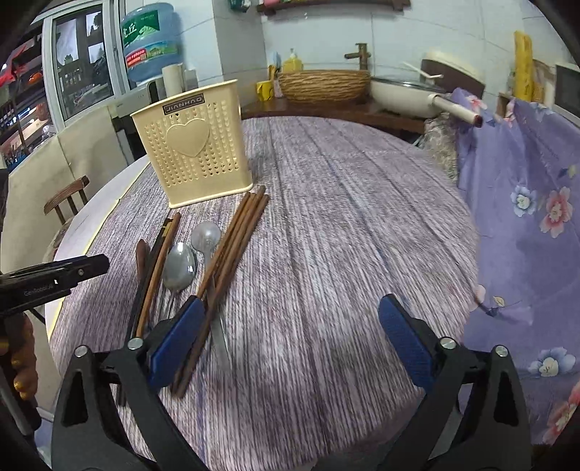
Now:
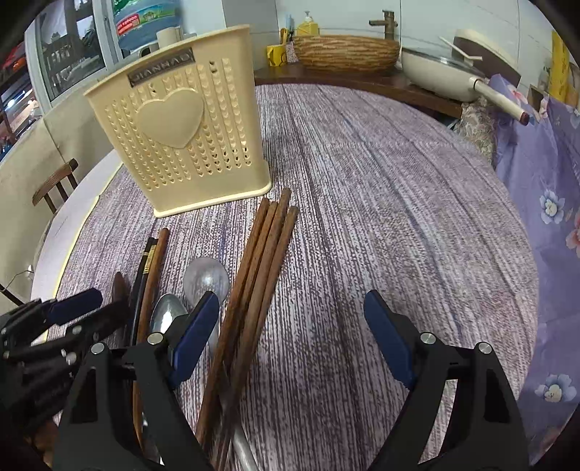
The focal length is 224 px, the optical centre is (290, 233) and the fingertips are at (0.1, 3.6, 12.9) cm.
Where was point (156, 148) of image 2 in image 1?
[176, 156]
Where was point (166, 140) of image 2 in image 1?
[184, 151]
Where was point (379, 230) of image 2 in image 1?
[323, 205]
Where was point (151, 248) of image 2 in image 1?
[167, 224]
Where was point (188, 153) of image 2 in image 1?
[198, 161]
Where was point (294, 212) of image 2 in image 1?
[266, 197]
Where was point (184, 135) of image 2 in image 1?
[196, 148]
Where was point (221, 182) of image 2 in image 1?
[218, 182]
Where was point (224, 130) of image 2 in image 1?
[221, 146]
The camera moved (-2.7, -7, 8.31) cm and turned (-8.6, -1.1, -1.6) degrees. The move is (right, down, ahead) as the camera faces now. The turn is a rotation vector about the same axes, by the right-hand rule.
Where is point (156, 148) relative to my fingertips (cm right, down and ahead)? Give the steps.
In image 1: (176, 156)
Lens distortion: too large to triangulate
Estimated depth ≈ 15.3 cm
Right of the camera ≈ -11.3 cm
Down from the camera ≈ -7.2 cm
From the fingertips = (right, down, depth) - fingertips = (-11.3, -7.2, 15.3) - (0.1, 3.6, 12.9) = (-11.4, -10.8, 2.4) cm
Would the fingertips close on that exact spot? no
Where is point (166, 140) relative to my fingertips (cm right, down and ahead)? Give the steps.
In image 1: (184, 151)
Lens distortion: too large to triangulate
Estimated depth ≈ 14.9 cm
Right of the camera ≈ -10.1 cm
Down from the camera ≈ -7.6 cm
From the fingertips = (right, down, depth) - fingertips = (-10.1, -7.6, 14.9) - (0.1, 3.6, 12.9) = (-10.2, -11.2, 2.0) cm
Would the fingertips close on that exact spot? no
